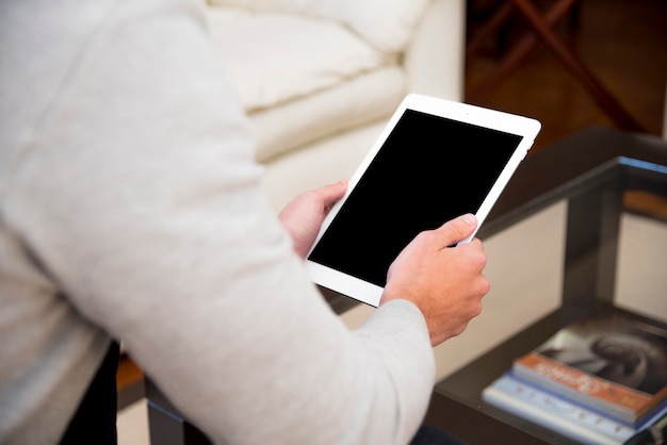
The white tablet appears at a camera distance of 1.47 m.
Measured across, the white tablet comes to 0.14 m.
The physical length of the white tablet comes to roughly 0.26 m.
